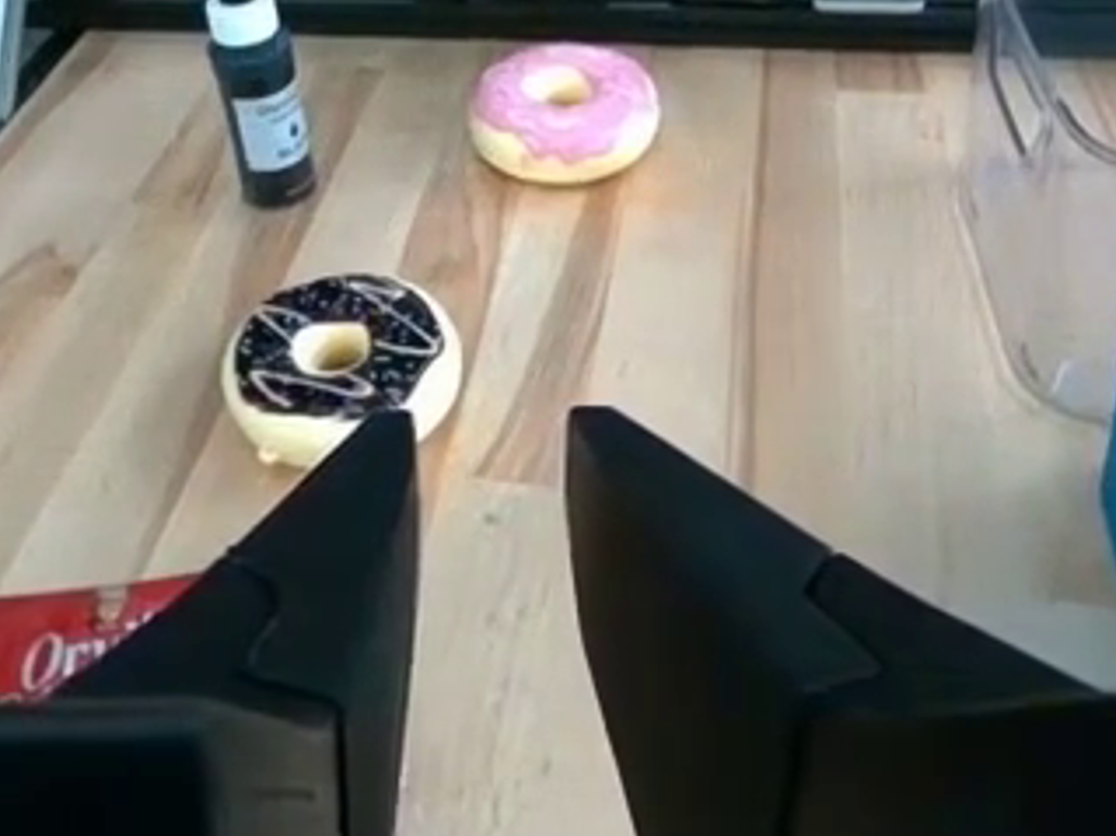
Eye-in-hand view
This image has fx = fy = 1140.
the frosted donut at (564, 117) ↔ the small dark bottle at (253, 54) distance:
13.5 cm
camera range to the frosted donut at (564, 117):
48.9 cm
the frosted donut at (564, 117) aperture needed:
8.0 cm
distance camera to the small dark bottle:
45.3 cm
